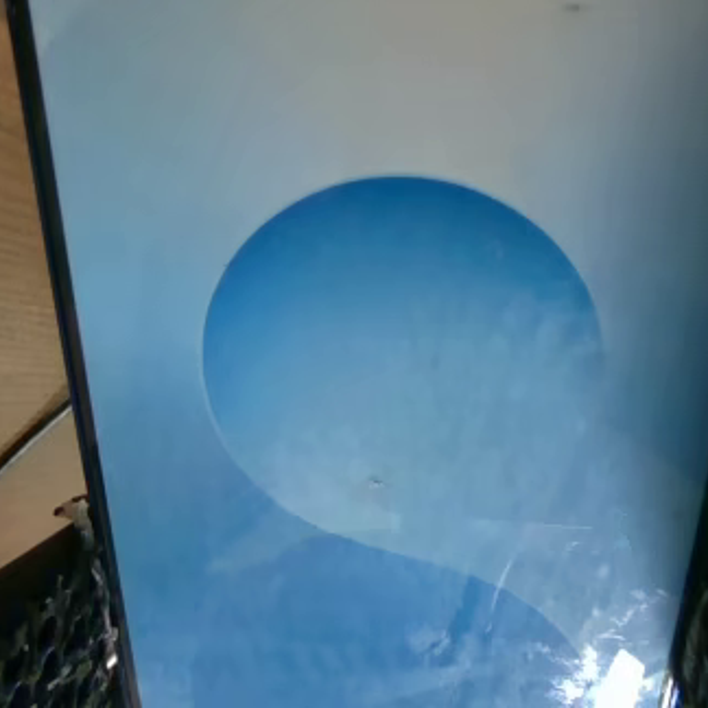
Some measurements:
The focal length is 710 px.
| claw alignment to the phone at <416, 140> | Right 0.2 cm and up 5.7 cm |
